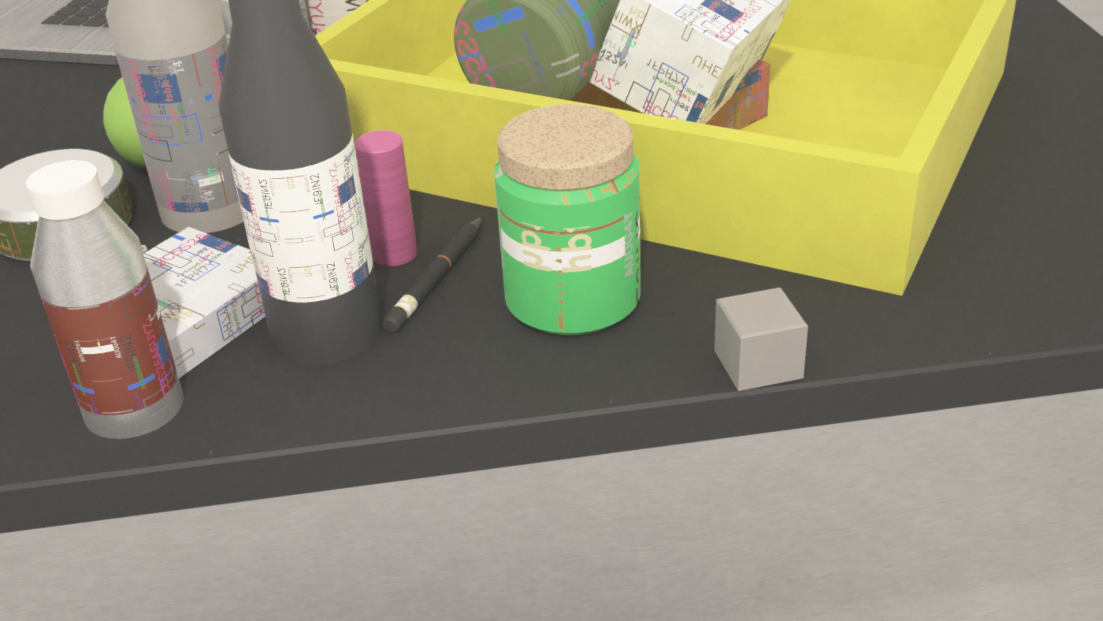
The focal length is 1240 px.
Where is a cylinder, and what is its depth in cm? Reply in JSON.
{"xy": [386, 197], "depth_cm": 69.4}
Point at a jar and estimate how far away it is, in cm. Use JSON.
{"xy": [569, 218], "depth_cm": 60.9}
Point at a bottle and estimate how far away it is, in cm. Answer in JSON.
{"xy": [101, 305], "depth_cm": 56.4}
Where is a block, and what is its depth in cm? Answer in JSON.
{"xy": [760, 339], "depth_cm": 59.7}
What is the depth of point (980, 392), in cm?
63.4
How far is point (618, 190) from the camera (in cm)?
61.2
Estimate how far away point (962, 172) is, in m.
0.777
